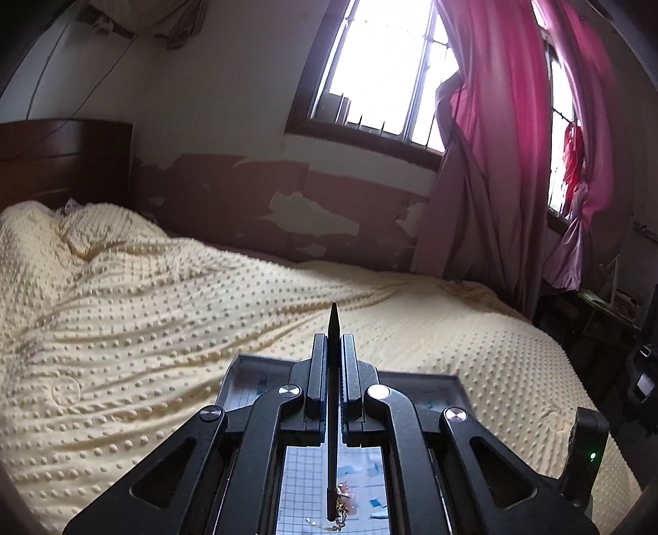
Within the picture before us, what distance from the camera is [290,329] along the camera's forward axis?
0.46 metres

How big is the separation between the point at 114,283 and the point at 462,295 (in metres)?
1.03

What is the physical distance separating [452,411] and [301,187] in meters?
1.00

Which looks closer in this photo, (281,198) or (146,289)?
(146,289)

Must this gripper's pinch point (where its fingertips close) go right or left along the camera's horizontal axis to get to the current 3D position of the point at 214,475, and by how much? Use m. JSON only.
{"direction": "left", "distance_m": 0.031}

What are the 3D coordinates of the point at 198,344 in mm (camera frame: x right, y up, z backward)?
(-192, -98, -322)

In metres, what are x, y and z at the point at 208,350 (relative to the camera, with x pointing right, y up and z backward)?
(-0.177, -0.106, -0.325)

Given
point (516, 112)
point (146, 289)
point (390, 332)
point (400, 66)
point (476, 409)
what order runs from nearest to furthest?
1. point (476, 409)
2. point (146, 289)
3. point (390, 332)
4. point (516, 112)
5. point (400, 66)

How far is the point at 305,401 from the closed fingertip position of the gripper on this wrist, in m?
0.06

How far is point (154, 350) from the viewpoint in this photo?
282mm

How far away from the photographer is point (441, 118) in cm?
82.2

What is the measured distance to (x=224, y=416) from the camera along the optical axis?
6.4cm

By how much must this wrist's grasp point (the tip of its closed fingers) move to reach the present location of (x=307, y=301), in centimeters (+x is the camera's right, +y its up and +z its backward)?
(-4.9, -1.8, -41.4)

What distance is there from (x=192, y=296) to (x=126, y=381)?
20.3cm

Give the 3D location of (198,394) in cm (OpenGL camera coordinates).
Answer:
(-16.8, -14.9, -26.4)

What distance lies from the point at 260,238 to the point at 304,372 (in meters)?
1.03

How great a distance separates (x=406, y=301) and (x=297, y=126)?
78.5 centimetres

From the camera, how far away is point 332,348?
112 millimetres

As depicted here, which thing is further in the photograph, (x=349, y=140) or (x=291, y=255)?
(x=291, y=255)

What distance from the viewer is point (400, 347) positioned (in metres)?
0.46

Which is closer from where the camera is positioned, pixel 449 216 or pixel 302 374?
pixel 302 374

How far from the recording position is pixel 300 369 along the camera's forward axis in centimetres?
9.2

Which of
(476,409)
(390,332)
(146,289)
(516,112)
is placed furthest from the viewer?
(516,112)

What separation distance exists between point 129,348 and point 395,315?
604 mm

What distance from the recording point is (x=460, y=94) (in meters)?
0.80

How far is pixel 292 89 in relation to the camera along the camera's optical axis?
2.689 feet

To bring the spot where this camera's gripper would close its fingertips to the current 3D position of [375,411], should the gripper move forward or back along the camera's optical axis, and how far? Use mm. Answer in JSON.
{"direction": "back", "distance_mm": 57}
